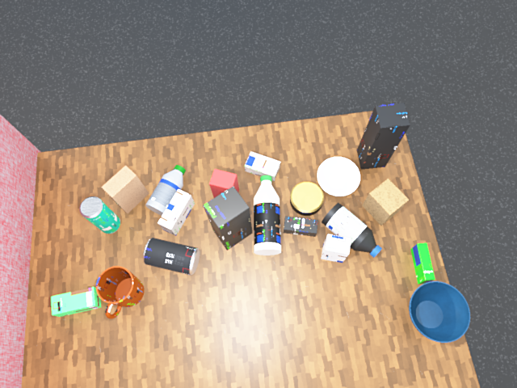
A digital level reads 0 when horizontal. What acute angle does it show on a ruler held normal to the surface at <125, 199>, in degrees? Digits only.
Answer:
0
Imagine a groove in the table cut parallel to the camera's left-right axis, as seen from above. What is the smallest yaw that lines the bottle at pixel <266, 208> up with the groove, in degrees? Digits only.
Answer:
89
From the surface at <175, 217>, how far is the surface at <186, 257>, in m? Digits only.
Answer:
0.106
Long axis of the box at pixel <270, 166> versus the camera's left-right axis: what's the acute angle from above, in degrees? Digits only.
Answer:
21
